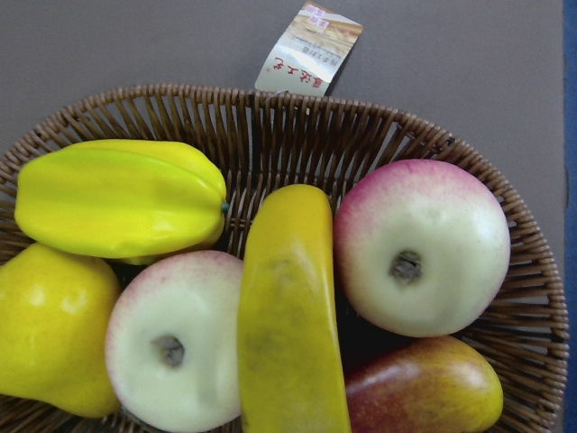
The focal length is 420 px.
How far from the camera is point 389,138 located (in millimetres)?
229

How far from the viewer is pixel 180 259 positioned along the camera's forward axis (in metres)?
0.188

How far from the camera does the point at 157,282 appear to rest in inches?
6.99

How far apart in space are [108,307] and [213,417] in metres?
0.071

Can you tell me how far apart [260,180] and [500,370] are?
0.165 metres

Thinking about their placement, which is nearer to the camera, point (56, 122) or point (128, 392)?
point (128, 392)

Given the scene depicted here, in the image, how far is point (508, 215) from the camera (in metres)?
0.212

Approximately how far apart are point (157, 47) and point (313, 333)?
0.726ft

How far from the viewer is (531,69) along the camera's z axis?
0.263 m

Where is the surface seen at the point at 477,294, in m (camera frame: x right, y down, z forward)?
(0.076, 0.032, 0.169)

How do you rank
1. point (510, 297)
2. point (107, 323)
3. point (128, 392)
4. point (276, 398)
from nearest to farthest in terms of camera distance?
1. point (276, 398)
2. point (128, 392)
3. point (107, 323)
4. point (510, 297)

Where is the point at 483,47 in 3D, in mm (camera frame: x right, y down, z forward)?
(124, -107, 266)

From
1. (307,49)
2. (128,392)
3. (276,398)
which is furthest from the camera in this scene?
(307,49)

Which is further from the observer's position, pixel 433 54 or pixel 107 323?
pixel 433 54

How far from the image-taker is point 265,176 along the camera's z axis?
0.815ft

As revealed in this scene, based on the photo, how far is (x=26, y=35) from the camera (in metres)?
0.281

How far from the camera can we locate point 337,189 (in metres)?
0.248

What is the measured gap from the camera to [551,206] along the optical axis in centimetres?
25.1

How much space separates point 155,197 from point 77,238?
40mm

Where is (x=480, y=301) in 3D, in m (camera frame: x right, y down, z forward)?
(0.079, 0.036, 0.171)

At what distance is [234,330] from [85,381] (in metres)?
0.083

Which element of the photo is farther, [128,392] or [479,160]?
[479,160]

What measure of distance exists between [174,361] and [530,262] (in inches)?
6.97
